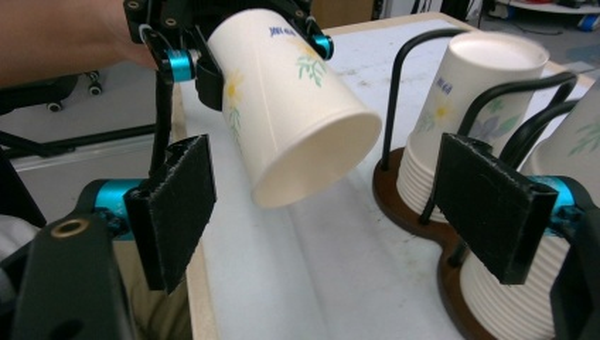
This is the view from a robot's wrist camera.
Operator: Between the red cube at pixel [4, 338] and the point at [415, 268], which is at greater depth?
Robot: I don't see any red cube in this image.
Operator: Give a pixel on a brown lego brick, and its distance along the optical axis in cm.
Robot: The camera can't see the brown lego brick from here.
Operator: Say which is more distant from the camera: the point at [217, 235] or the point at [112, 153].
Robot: the point at [112, 153]
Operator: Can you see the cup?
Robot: yep
